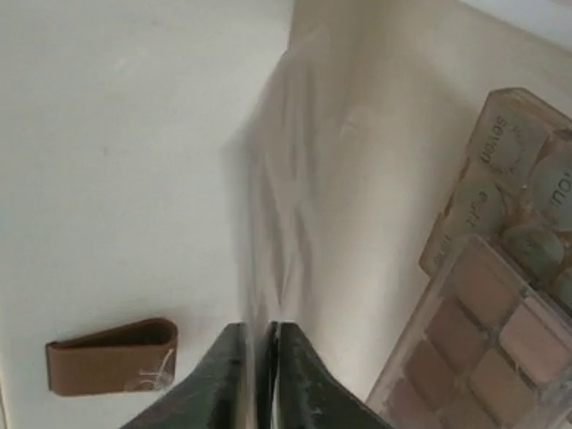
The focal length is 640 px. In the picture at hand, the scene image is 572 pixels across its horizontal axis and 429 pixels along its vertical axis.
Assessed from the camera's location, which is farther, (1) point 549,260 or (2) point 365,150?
(2) point 365,150

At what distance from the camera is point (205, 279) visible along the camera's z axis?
0.612 feet

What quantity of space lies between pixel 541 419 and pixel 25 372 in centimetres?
14.2

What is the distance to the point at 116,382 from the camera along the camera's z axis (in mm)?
182

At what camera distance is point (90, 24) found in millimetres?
132

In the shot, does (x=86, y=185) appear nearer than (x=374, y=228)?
Yes

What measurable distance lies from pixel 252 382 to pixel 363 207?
111 millimetres

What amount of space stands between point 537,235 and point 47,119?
0.123 m

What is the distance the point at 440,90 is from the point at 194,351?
109 millimetres

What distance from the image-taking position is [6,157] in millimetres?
138

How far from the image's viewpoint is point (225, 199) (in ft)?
0.575

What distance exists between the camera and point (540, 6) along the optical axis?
96 mm

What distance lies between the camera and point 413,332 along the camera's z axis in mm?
209

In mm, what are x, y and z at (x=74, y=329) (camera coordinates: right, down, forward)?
(-58, 32, 173)

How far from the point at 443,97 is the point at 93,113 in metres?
0.101

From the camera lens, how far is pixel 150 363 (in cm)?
18.2

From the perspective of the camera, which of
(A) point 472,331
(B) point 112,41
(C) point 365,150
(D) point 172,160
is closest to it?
(B) point 112,41

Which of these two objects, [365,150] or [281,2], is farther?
[365,150]

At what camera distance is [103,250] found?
0.538 ft

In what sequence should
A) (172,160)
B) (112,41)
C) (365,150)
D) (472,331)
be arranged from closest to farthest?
(112,41) → (172,160) → (472,331) → (365,150)

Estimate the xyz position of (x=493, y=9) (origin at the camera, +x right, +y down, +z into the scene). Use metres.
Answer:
(0.033, -0.033, 0.104)

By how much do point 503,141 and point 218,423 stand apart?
0.119 meters

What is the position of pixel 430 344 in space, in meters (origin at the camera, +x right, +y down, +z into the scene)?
(0.046, 0.042, 0.203)
